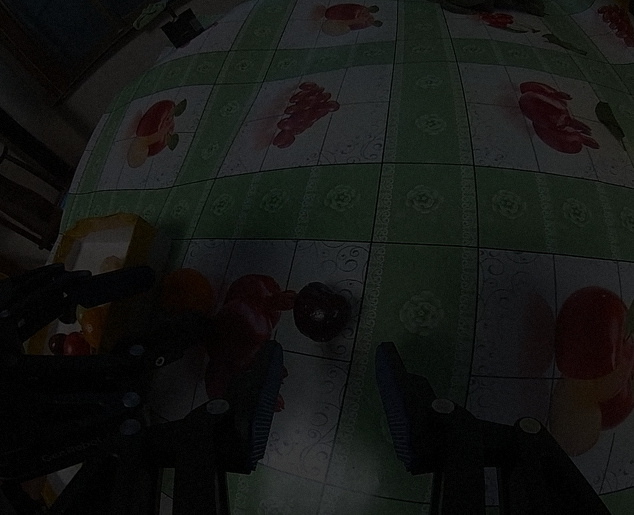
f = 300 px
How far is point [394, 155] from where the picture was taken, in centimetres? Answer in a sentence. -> The distance from the camera to point [394, 155] is 19.1 centimetres.
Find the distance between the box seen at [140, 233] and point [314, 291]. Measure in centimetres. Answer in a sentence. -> The box seen at [140, 233] and point [314, 291] are 14.4 centimetres apart.
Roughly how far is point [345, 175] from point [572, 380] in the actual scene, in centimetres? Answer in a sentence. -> From point [345, 175] to point [572, 380] it is 18.6 centimetres.
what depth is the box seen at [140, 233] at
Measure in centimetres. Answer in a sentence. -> The box seen at [140, 233] sits 19.8 centimetres from the camera.
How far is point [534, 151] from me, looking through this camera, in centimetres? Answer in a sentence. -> Looking through the camera, point [534, 151] is about 15.8 centimetres away.
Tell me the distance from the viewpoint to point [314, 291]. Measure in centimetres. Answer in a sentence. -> The distance from the camera to point [314, 291] is 14.7 centimetres.
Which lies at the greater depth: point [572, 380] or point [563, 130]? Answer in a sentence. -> Checking point [572, 380] against point [563, 130], the farther from the camera turns out to be point [563, 130].
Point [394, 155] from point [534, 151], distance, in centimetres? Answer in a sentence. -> The distance of point [394, 155] from point [534, 151] is about 10.1 centimetres.
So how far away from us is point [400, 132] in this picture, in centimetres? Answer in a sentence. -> In camera coordinates, point [400, 132] has a depth of 19.8 centimetres.
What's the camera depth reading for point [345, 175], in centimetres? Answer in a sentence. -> The image puts point [345, 175] at a depth of 19.8 centimetres.
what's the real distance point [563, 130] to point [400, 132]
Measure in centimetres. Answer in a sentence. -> The Euclidean distance from point [563, 130] to point [400, 132] measures 13.1 centimetres.
